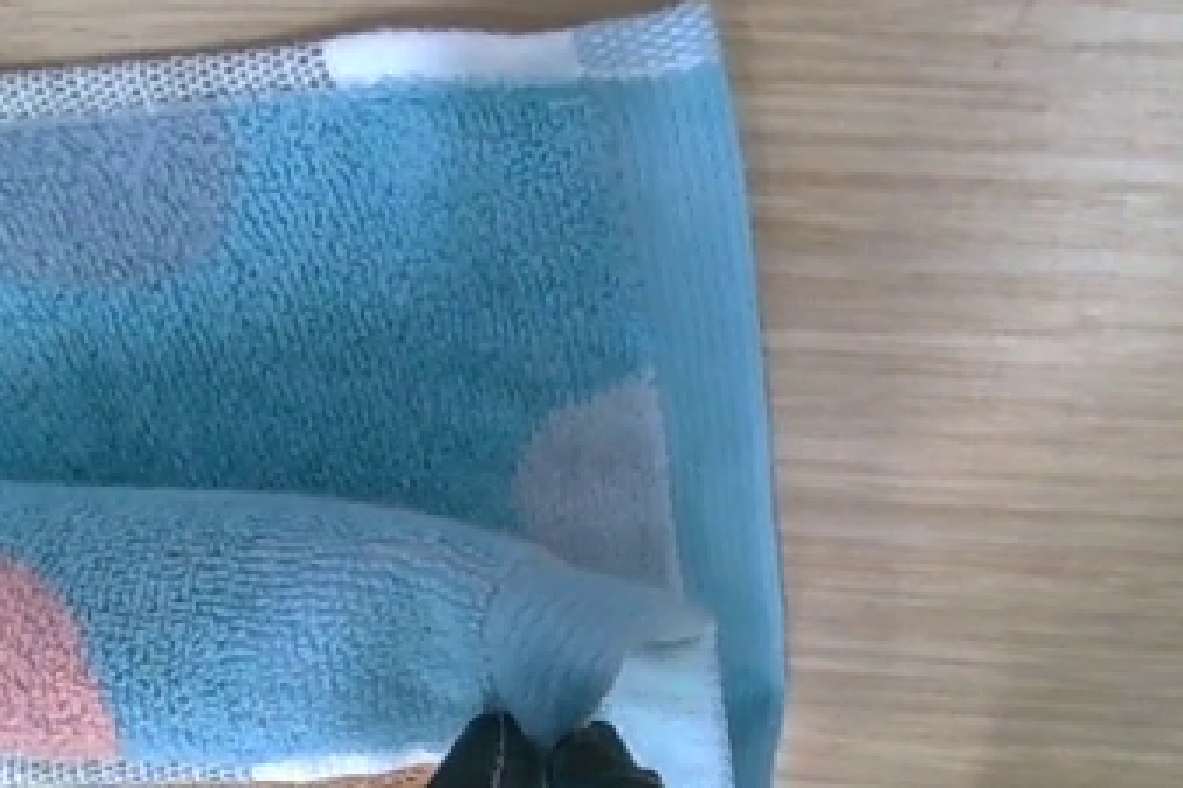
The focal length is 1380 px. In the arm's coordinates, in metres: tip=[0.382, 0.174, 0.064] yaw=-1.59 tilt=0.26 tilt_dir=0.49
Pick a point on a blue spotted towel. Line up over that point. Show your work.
Blue spotted towel: pixel (36, 467)
Where the gripper would land: (587, 510)
Error right in the picture ≈ -0.078 m
Error up in the picture ≈ 0.000 m
Picture right, in the arm's axes = (cos(yaw), sin(yaw)) = (cos(-1.59), sin(-1.59)) = (-0.019, -1.000)
Picture up, in the arm's axes = (-sin(yaw), cos(yaw)) = (1.000, -0.019)
Move = error right · picture right + error up · picture up = -0.078 · (-0.019, -1.000) + 0.000 · (1.000, -0.019) = (0.001, 0.078) m
Target = tip + move = (0.382, 0.174) + (0.001, 0.078) = (0.383, 0.252) m
Distance to move = √(0.001² + 0.078²) = 0.078 m
Already lined up (within 0.02 m)? 0.078 ≥ 0.02, so no
